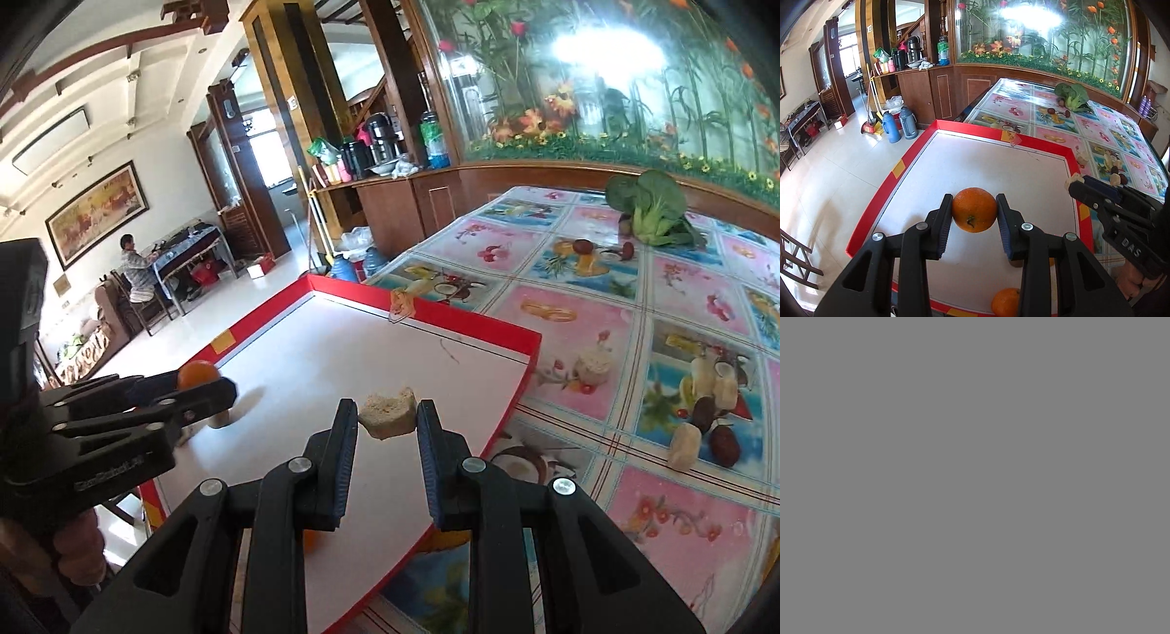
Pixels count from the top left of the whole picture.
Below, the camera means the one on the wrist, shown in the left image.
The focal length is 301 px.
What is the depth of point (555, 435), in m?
0.146
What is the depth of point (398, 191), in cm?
138.3
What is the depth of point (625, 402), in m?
0.142
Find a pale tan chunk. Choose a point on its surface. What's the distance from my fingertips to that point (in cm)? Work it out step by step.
Where the fingertips would meet: pixel (389, 413), depth: about 12.9 cm
Pale tan chunk: pixel (389, 417), depth: about 11.7 cm
Forward = object depth - fingertip depth = 11.7 - 12.9 = -1.2 cm
Right of the fingertips: about 0.0 cm
Down from the fingertips: about -0.2 cm
Straight-line distance = sqrt(forward^2 + right^2 + down^2) = sqrt((-1.2)^2 + 0.0^2 + (-0.2)^2) = 1.2 cm
